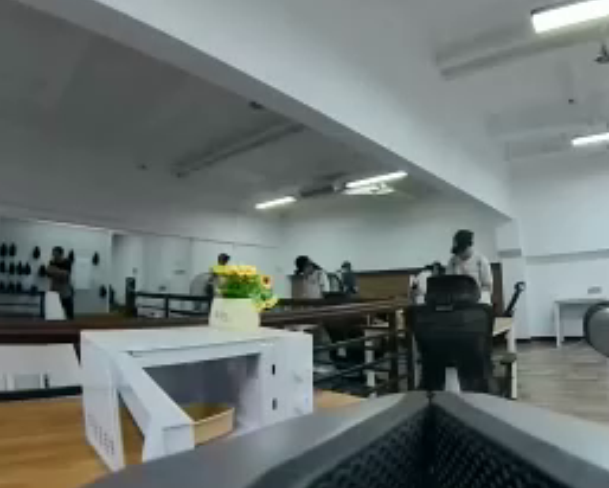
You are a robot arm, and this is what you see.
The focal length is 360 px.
[request] So is the microwave at (188, 382) further from the camera than 0.36 m, would you say?
(A) No (B) Yes
[reply] (B)
[request] How far back from the lens is the spot at (479, 79)?
(A) 2.1 m (B) 3.4 m (C) 5.7 m
[reply] (B)
[request] What's the depth to the spot at (188, 219)?
(A) 13.1 m (B) 6.3 m (C) 27.4 m (D) 57.1 m
[reply] (B)
